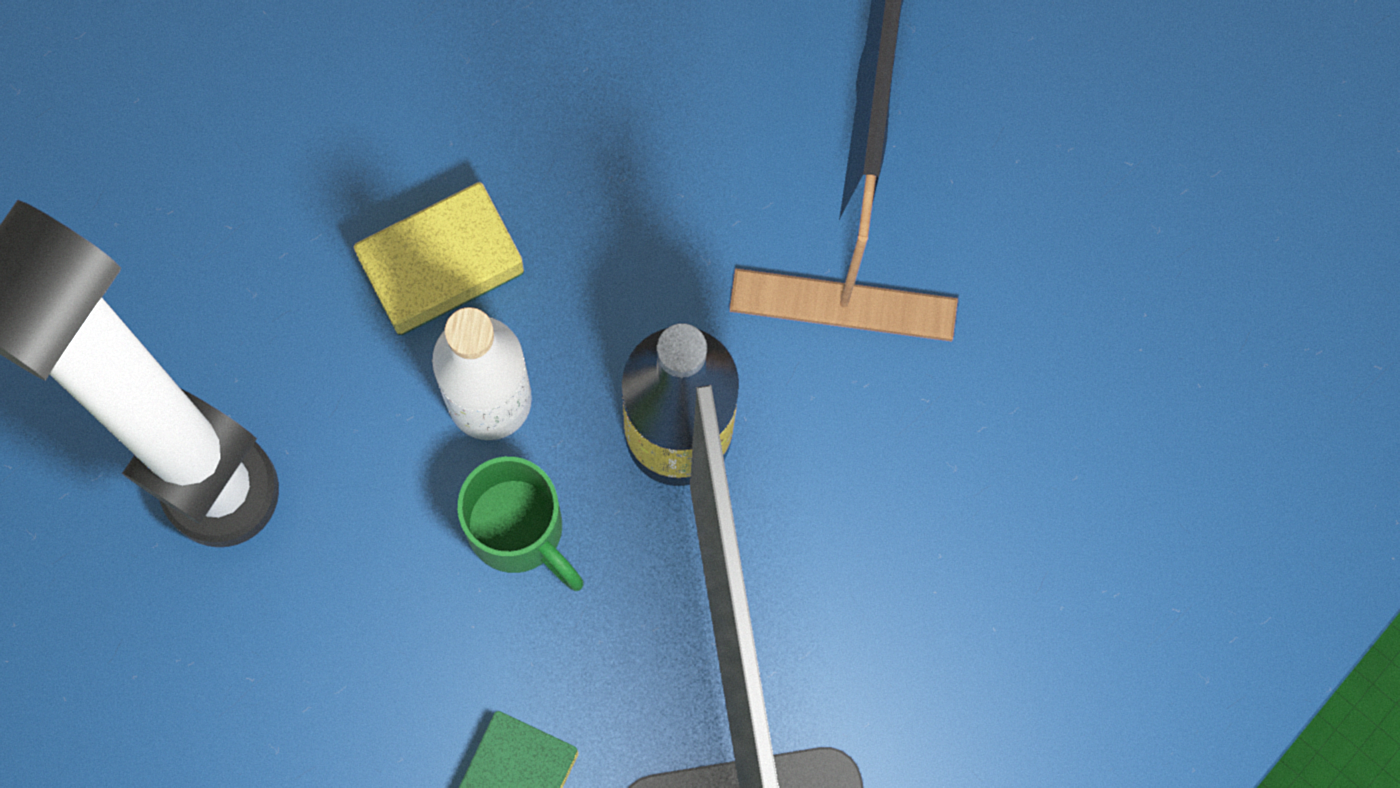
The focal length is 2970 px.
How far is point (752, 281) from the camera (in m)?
2.118
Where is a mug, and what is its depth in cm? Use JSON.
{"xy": [514, 519], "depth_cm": 209.2}
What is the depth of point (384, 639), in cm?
207.9
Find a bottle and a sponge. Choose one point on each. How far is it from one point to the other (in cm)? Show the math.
Bottle: at (672, 399), depth ≈ 188.0 cm
Sponge: at (439, 258), depth ≈ 208.8 cm
Difference across the image ≈ 19.3 cm
Depth difference = 208.8 - 188.0 = 20.8 cm
Total distance = √(difference across the image² + depth difference²) = √(19.3² + 20.8²) = 28.4 cm
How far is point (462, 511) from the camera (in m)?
2.006
